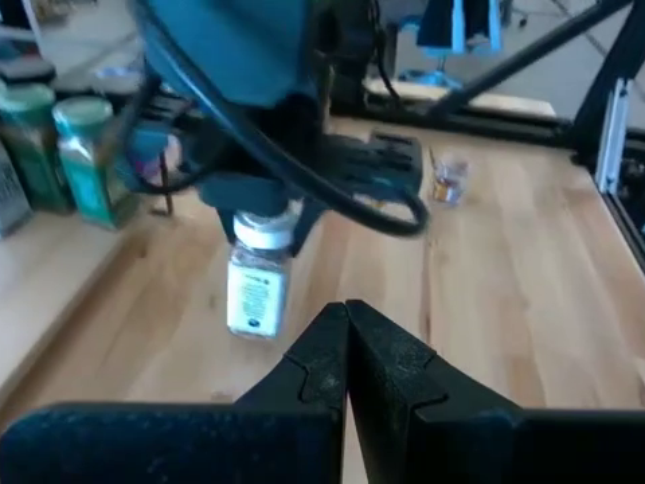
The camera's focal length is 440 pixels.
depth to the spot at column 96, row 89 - 14 in.
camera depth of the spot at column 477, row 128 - 27 in.
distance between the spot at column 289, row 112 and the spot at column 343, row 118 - 20 in.
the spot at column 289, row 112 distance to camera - 8 in.
